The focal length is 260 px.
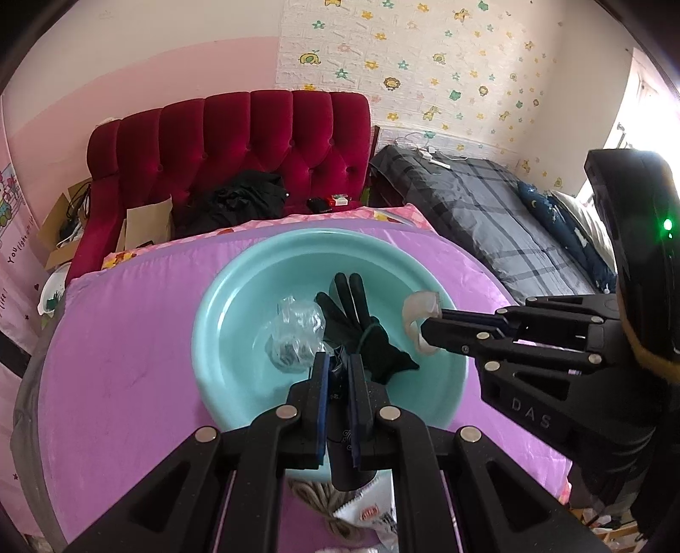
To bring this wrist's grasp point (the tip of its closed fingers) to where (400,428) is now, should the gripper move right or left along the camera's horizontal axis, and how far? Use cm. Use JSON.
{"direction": "right", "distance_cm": 1.9}

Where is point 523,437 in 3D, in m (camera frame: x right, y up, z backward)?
(0.270, -0.205, -0.264)

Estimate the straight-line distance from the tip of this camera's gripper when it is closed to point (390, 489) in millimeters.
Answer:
164

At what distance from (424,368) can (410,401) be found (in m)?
0.042

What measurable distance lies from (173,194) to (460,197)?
121.7 cm

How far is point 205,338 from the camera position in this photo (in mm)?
212

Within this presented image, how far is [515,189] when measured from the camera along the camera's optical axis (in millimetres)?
1337

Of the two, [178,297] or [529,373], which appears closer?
[529,373]

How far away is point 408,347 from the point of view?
0.312 meters

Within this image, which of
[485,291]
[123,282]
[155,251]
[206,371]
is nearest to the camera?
[206,371]

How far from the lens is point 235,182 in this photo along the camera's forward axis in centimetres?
84.0

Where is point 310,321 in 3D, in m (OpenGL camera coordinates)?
(-0.025, -0.026, -0.261)

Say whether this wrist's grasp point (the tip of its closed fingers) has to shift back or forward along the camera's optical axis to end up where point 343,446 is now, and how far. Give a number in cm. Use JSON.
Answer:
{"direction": "back", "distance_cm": 3.2}

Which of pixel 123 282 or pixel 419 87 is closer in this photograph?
pixel 123 282

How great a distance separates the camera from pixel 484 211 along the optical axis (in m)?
1.062

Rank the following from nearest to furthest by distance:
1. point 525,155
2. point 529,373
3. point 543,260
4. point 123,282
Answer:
point 529,373
point 123,282
point 543,260
point 525,155

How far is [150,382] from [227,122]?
0.930 m

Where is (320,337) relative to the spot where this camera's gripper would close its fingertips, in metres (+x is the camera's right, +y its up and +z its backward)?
(-0.015, -0.007, -0.130)

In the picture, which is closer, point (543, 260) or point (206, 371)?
point (206, 371)

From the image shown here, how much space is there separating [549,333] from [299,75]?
1212 mm

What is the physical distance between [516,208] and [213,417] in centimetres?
166.9

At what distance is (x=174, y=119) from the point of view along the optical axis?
0.667m

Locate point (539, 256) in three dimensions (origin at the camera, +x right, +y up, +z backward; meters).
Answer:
(0.965, 0.186, -0.963)

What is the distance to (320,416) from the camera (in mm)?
73

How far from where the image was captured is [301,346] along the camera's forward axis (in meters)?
0.252

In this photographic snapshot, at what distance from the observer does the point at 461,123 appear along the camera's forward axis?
4.089 feet

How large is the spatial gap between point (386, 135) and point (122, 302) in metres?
1.337
